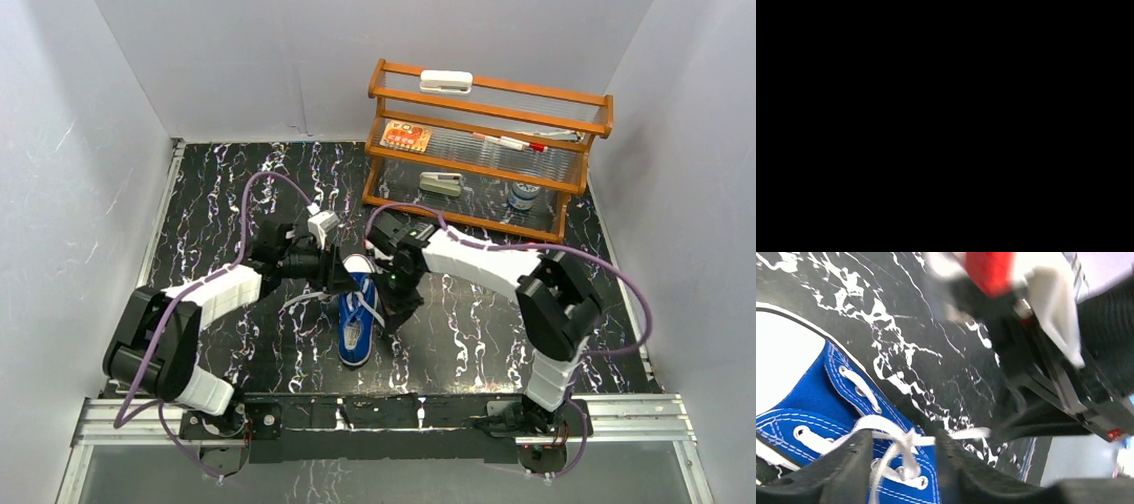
Under 0.04 metres from my fingertips to the white toe cap near column 763, row 368? -> nope
